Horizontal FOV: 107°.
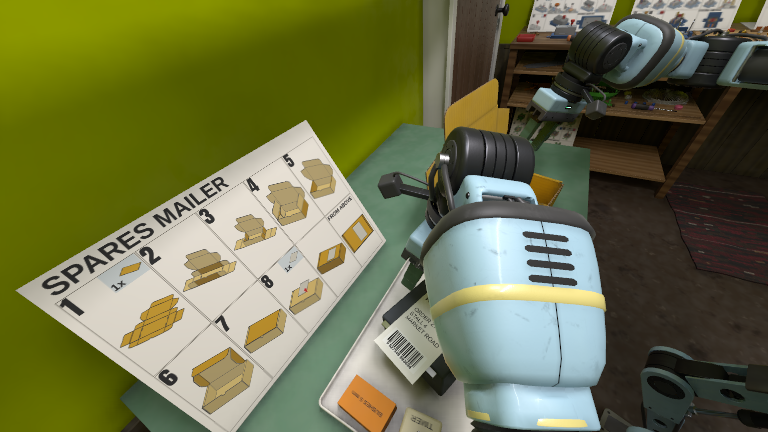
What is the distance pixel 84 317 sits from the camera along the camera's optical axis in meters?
0.312

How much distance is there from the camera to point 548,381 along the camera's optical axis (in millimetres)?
156

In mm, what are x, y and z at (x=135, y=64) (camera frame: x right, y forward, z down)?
(-318, 364, -194)

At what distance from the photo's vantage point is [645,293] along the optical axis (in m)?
1.334

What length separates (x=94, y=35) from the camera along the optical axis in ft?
1.070

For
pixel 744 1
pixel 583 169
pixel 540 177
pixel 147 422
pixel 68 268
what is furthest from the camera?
pixel 744 1

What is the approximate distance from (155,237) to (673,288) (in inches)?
76.65

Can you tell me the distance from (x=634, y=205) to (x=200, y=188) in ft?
7.437

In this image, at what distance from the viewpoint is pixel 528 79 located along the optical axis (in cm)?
210.7

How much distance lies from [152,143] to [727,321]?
2035mm

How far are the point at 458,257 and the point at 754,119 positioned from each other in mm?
2691

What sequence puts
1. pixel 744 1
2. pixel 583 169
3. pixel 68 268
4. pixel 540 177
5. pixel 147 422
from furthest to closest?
pixel 744 1 → pixel 583 169 → pixel 540 177 → pixel 147 422 → pixel 68 268

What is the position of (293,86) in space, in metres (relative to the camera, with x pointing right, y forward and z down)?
(-0.189, 0.593, -0.270)

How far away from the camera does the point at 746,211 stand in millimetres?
1634

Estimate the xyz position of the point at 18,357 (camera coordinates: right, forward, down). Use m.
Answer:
(-0.436, 0.340, 0.169)

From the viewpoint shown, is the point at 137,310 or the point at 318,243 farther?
the point at 318,243

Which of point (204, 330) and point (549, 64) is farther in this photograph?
point (549, 64)

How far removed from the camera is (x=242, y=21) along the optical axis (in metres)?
0.468

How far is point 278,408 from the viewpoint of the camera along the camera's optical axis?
16.48 inches

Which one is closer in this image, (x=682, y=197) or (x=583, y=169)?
(x=583, y=169)

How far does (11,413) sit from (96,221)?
0.814 ft

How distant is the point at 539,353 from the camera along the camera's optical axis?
155 millimetres

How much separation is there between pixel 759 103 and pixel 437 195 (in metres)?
2.571
